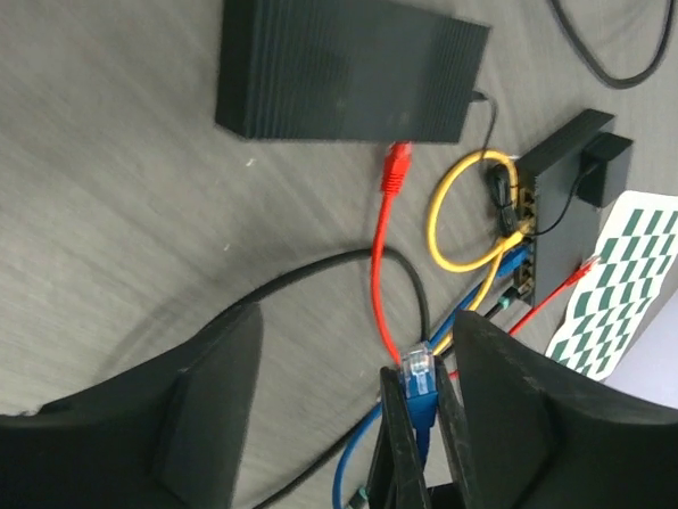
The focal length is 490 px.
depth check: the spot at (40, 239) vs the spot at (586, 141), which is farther the spot at (586, 141)
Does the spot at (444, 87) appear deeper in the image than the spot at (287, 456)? no
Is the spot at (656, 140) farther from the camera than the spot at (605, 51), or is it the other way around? the spot at (656, 140)
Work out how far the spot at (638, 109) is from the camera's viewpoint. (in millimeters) 466mm
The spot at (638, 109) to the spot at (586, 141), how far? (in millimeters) 143mm
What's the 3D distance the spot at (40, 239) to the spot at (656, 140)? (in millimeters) 583mm
